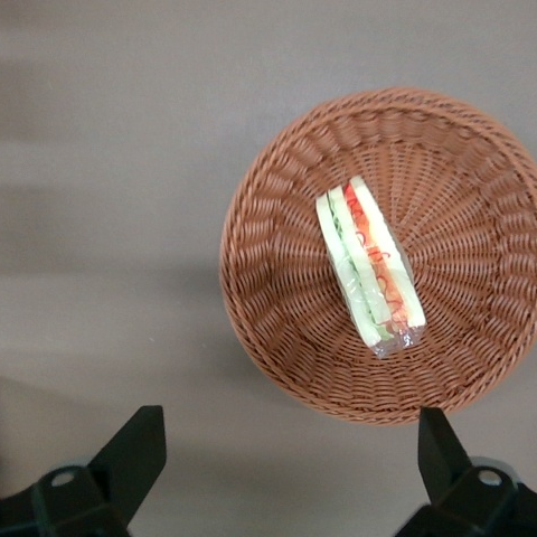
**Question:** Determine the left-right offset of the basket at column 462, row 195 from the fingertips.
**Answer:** That's 5.5 in to the right.

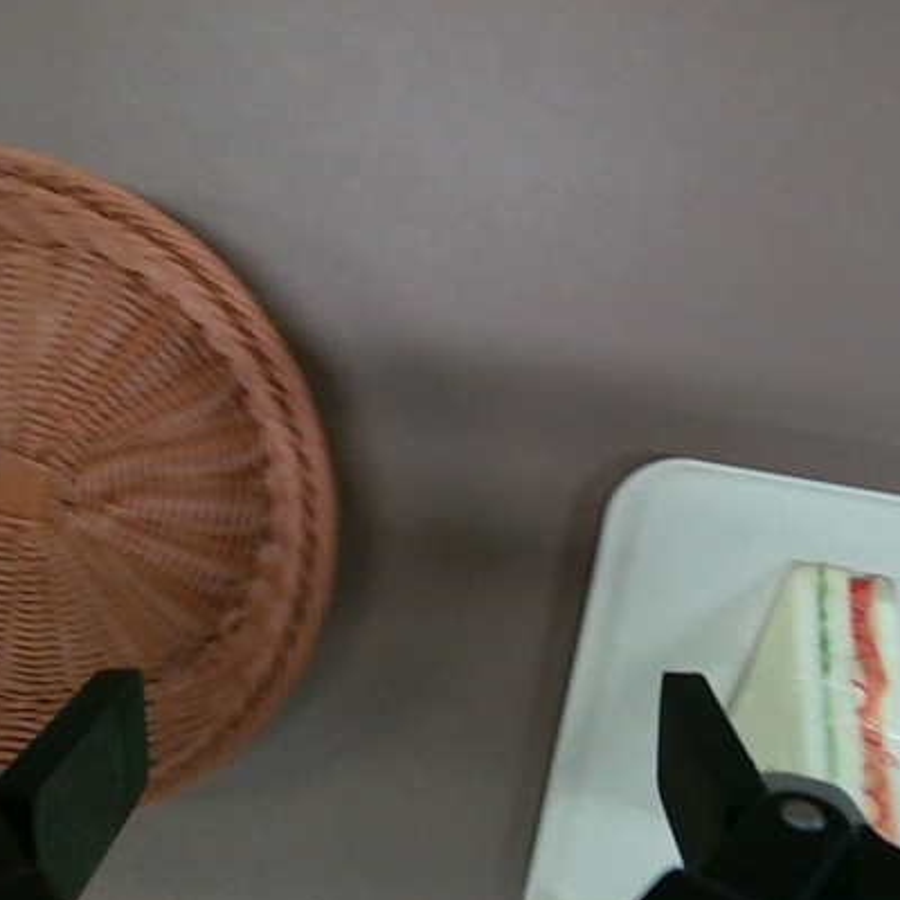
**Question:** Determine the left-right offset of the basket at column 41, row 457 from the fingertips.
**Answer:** That's 7.2 in to the left.

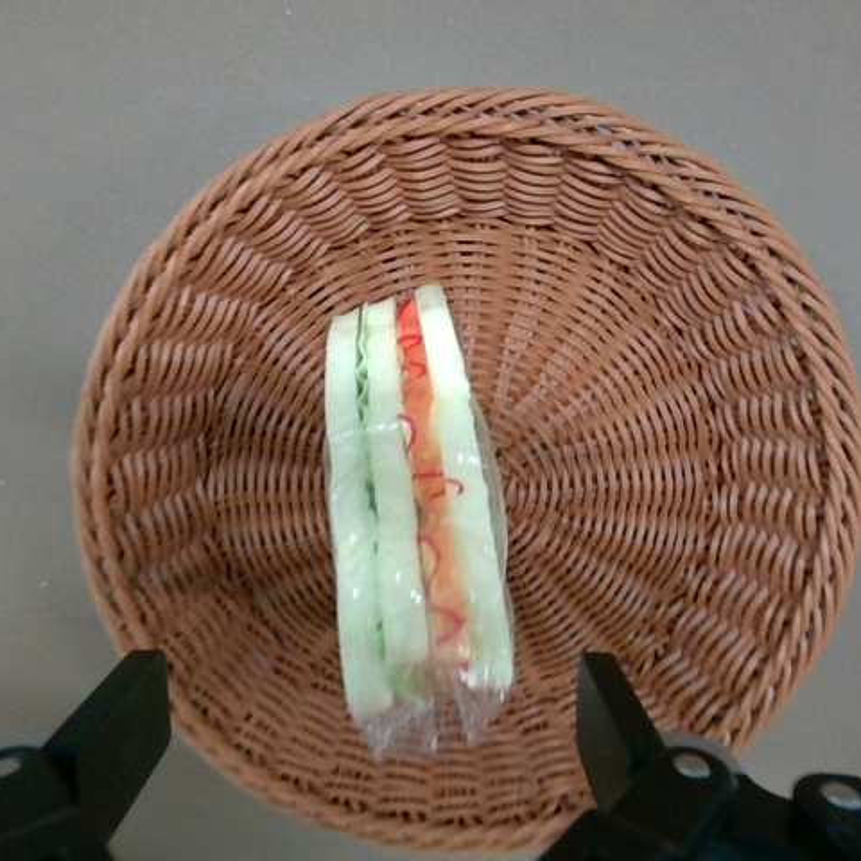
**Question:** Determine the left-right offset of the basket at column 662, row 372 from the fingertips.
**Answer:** That's 4.3 in to the right.

